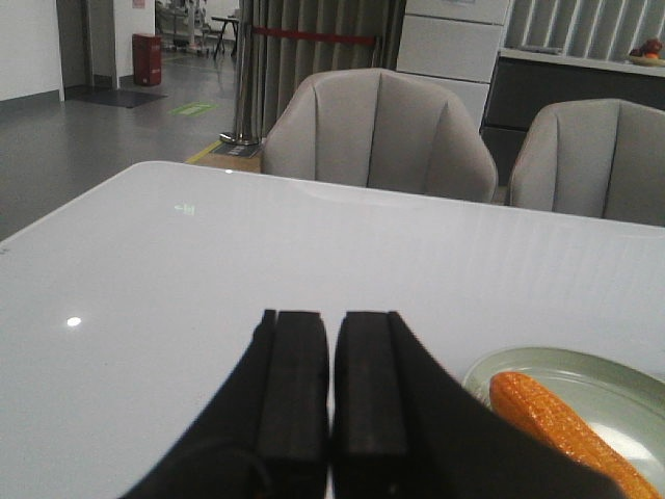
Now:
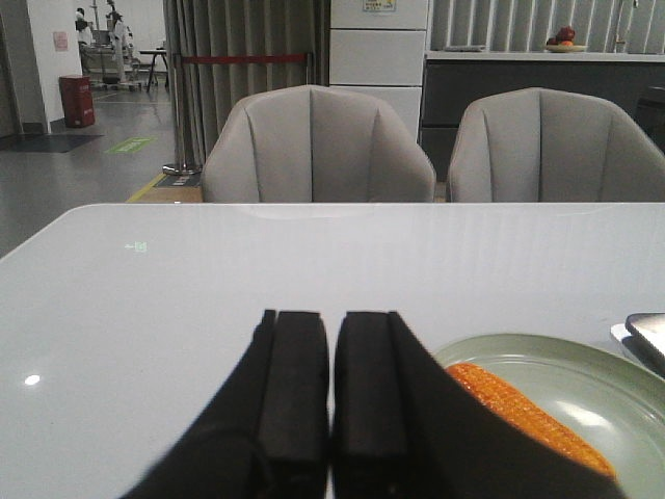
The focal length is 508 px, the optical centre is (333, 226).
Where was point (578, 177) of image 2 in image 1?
[648, 198]
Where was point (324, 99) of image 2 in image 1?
[393, 84]
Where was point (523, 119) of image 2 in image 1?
[598, 129]
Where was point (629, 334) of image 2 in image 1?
out of view
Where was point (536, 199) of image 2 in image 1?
[599, 215]
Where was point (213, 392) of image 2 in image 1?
hidden
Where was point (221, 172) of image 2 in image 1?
[282, 145]
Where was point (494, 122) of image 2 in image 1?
[566, 129]
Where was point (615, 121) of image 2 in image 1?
out of view
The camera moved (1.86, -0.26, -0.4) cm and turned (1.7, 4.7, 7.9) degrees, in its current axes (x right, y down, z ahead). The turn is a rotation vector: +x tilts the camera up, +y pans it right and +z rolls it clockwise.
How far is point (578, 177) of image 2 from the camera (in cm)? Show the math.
Match in image 1: (648, 198)
Lens distortion: small
Corrected for the turn = (648, 198) rotated by (-1.7, -4.7, -7.9) degrees = (587, 176)
Disparity in x = 587 - 578 = 9 px, too small to triangulate
Depth ~ 119.1 cm
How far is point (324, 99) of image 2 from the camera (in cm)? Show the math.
Match in image 1: (393, 84)
Lens distortion: small
Corrected for the turn = (393, 84) rotated by (-1.7, -4.7, -7.9) degrees = (332, 97)
Disparity in x = 332 - 324 = 8 px, too small to triangulate
Depth ~ 118.6 cm
